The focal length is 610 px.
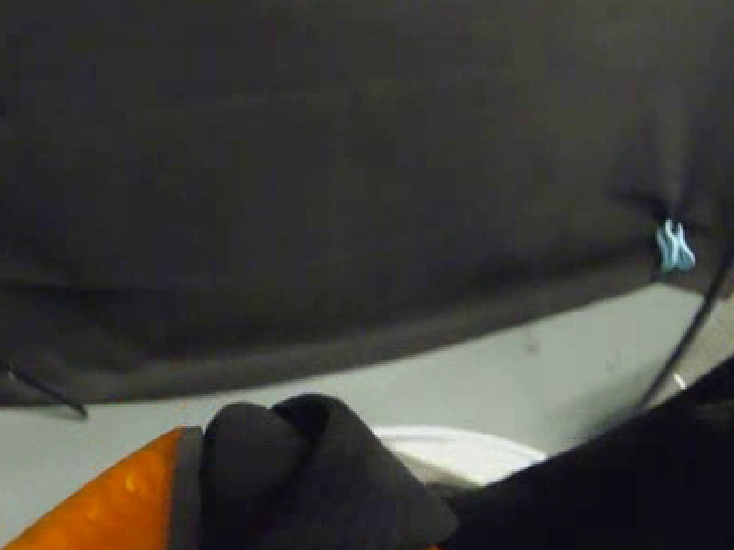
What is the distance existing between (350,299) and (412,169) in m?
0.319

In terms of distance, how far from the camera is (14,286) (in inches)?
33.87

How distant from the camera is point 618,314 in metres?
1.429

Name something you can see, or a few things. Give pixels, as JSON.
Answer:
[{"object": "black ribbed-knit garment", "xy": [329, 504]}]

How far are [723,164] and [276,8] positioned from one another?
117.8cm

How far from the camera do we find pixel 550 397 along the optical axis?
4.091 feet

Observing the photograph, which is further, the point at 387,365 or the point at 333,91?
the point at 387,365

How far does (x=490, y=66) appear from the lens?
823mm

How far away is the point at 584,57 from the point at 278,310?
71.8 cm

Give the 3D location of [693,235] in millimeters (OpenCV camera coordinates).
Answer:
(896, -68, 1463)

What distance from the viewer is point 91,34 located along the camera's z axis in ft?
1.966

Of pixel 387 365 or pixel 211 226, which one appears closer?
pixel 211 226

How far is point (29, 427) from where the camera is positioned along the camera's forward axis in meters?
0.997

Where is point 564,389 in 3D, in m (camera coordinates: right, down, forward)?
(0.440, 0.296, 1.261)

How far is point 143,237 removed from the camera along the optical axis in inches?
33.69

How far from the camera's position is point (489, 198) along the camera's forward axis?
41.00 inches

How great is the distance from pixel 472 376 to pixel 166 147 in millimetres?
838

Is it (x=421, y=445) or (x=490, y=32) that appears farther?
(x=490, y=32)
